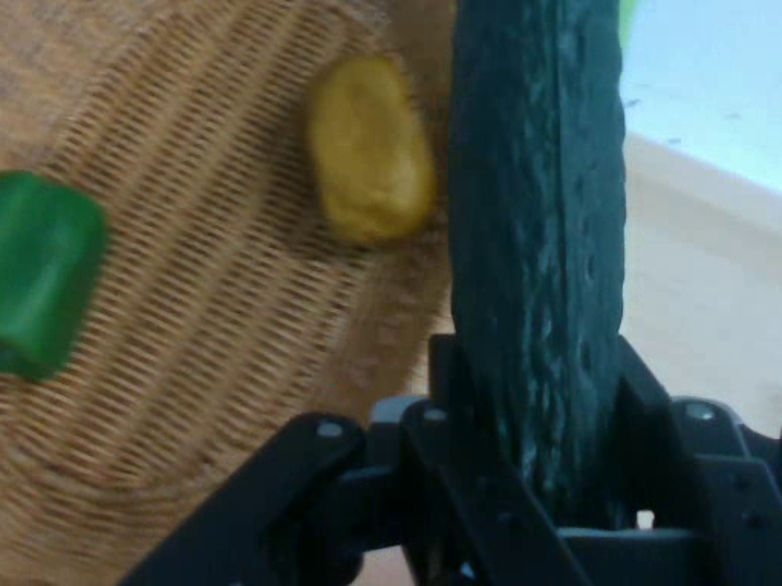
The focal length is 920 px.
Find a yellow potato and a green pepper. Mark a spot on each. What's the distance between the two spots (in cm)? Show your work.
Yellow potato: pixel (369, 149), depth ≈ 40.4 cm
Green pepper: pixel (9, 263), depth ≈ 36.8 cm
Difference in the image plane ≈ 15.0 cm
Depth difference = 40.4 - 36.8 = 3.6 cm
Straight-line distance = √(difference in the image plane² + depth difference²) = √(15.0² + 3.6²) = 15.4 cm
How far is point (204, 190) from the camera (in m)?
0.450
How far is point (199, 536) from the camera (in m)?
0.106
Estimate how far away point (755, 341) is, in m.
0.438
